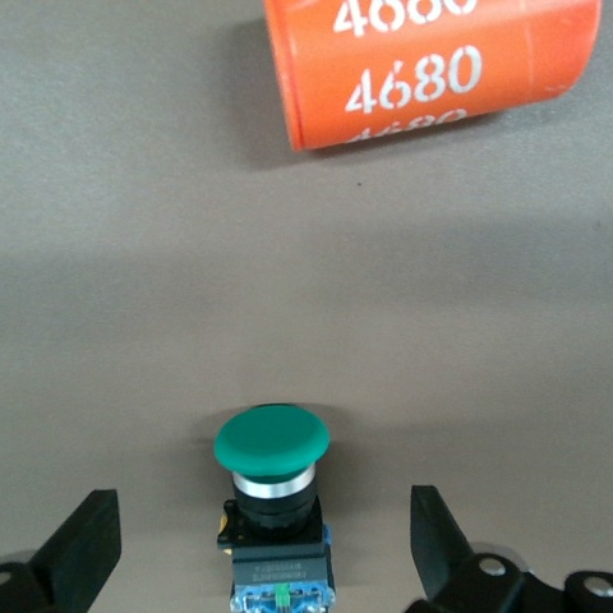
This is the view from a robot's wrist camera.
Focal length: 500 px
[INFO] the green button width estimate (m): 0.038
[INFO] the orange cylinder distance from viewpoint (m): 0.125
